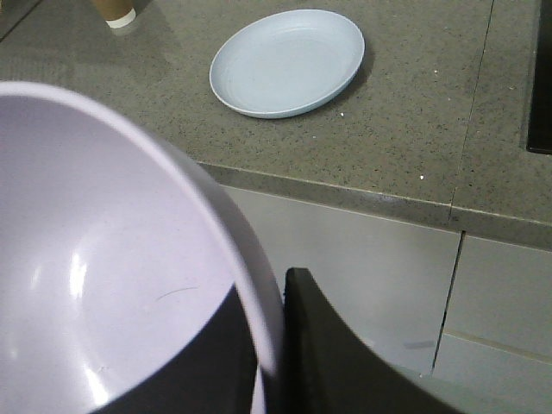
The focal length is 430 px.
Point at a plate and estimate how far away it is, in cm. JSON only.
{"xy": [286, 63], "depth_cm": 64.1}
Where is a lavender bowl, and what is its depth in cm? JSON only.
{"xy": [104, 260], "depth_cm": 14.7}
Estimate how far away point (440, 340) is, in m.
0.767
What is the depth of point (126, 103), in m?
0.689
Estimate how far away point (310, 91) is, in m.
0.590
